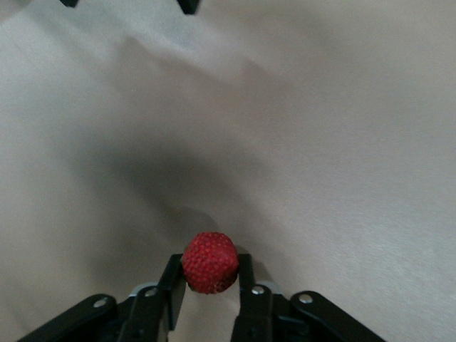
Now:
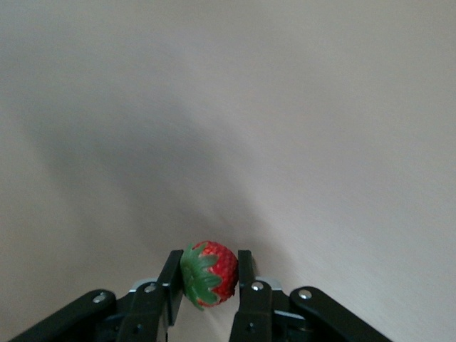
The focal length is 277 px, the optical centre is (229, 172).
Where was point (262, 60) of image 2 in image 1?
[308, 85]
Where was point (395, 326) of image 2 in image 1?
out of view
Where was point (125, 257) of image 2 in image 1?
[230, 311]
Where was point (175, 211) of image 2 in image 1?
[266, 256]
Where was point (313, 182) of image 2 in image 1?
[396, 194]
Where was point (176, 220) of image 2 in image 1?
[270, 264]
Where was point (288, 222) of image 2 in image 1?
[383, 240]
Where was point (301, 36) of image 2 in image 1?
[339, 51]
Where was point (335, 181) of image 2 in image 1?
[419, 187]
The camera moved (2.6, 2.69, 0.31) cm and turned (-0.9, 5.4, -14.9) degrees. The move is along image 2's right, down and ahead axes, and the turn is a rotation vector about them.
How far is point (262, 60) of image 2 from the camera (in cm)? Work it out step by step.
In image 1: (308, 85)
Lens distortion: small
Corrected for the turn = (308, 85) rotated by (0.9, -5.4, 14.9) degrees = (301, 102)
Disparity in y = 102 - 60 = 42 px
Pixels from centre = 102 - 172 = -70 px
Depth = (focal length * move down - pixels from centre * move ahead) / disparity = (277 * 2.69 - (-70) * 0.31) / 42 = (745.13 - (-21.7)) / 42 = 766.83 / 42 = 18.3 cm
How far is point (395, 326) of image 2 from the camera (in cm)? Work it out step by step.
In image 1: out of view, so can't triangulate
Depth by eye ~ 15.0 cm
